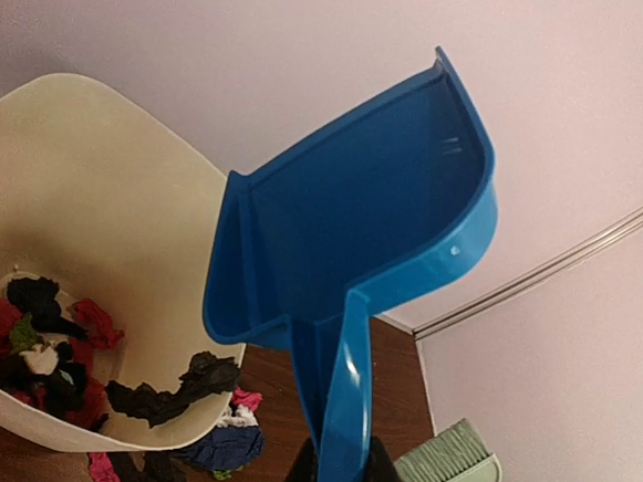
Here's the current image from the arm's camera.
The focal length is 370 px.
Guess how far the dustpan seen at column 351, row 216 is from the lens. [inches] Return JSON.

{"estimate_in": 5.5}

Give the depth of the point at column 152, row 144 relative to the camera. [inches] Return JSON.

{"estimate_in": 10.2}

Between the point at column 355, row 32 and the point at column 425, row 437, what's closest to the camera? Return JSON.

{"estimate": "point at column 355, row 32"}

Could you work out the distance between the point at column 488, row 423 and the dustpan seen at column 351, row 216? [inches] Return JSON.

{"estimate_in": 34.5}

